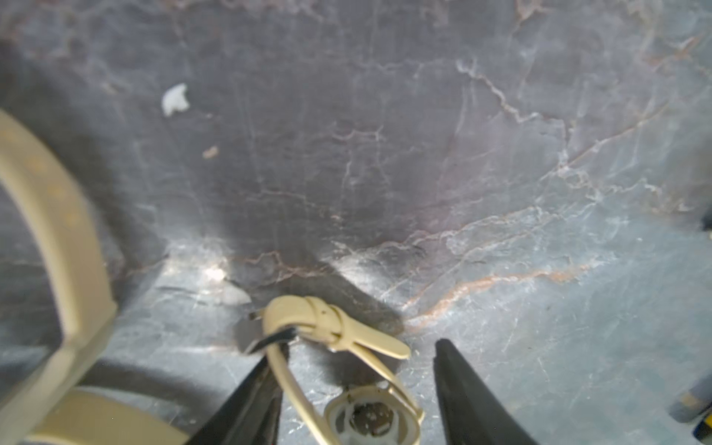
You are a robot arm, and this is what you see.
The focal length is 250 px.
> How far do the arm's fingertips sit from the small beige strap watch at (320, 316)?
About 1.1 inches straight-line.
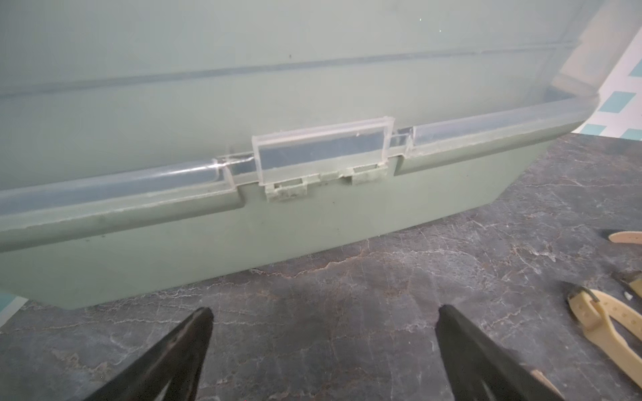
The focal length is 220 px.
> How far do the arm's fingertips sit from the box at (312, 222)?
About 2.7 inches straight-line.
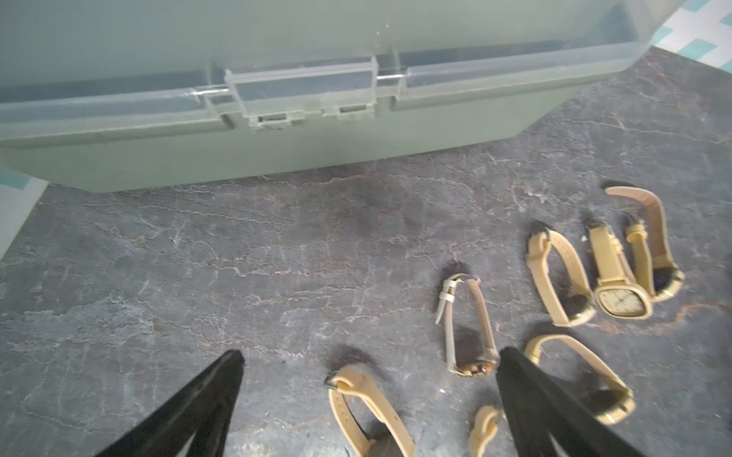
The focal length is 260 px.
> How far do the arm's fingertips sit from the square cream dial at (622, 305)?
About 10.4 inches straight-line.
